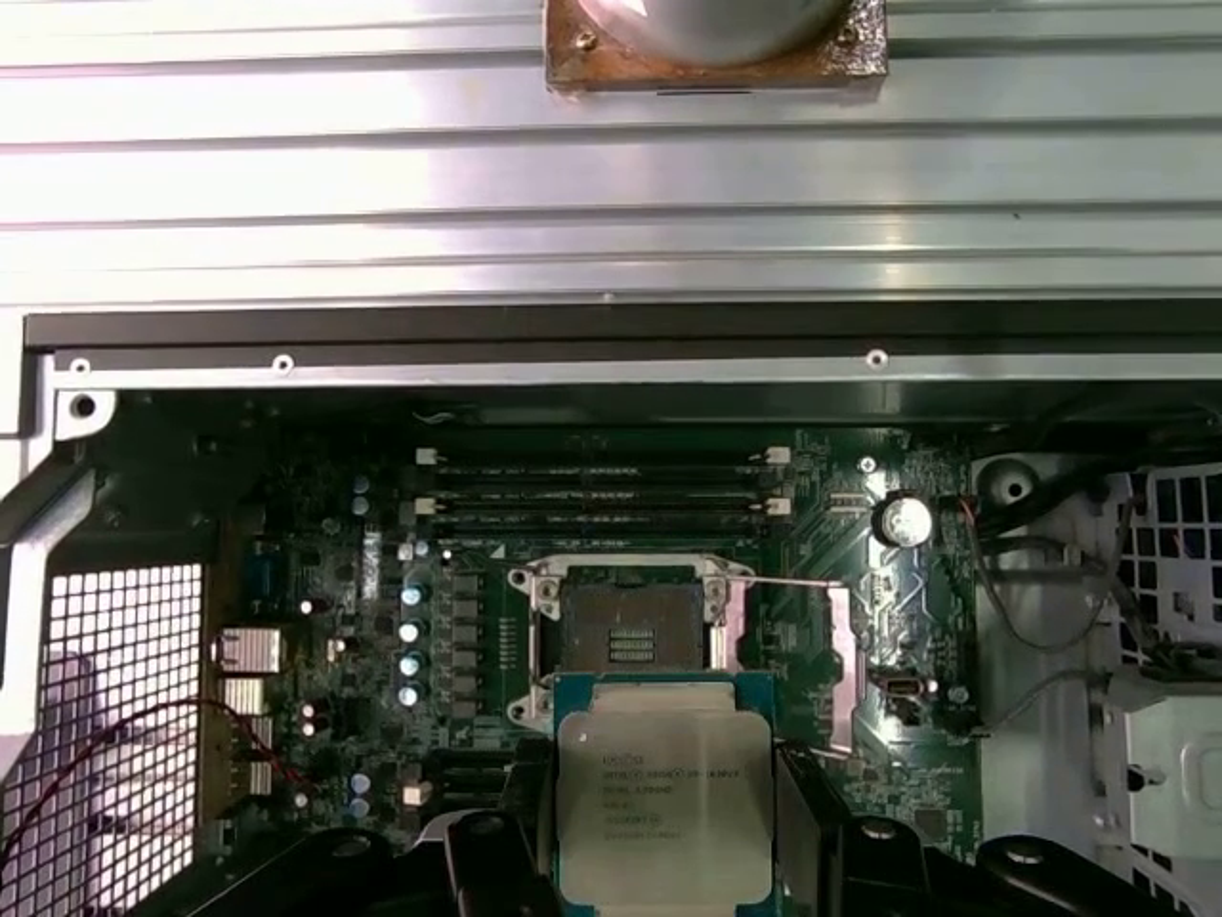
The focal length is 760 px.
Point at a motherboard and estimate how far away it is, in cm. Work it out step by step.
Pixel: (434, 568)
Edge pixels: (228, 628), (975, 643)
Apparent size = √((975 - 228)² + (643 - 628)²) = 747 px
Physical size ≈ 29.9 cm
Distance from the camera = focal length · physical size / apparent size = 760 · 29.9 / 747 = 30.4 cm
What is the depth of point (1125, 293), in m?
0.338
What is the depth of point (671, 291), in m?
0.350
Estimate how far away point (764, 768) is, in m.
0.150
